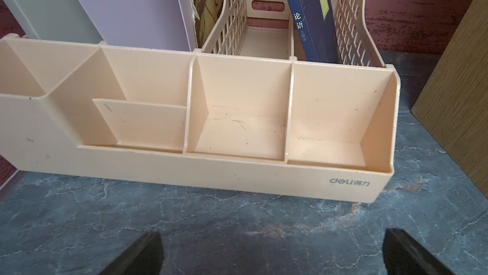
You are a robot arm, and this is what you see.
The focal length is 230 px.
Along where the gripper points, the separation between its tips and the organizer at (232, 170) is 82 millimetres.
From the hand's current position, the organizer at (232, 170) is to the left.
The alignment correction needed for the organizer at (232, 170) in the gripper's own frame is 33 millimetres left and 36 millimetres down.
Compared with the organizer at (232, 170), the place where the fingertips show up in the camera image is lower.
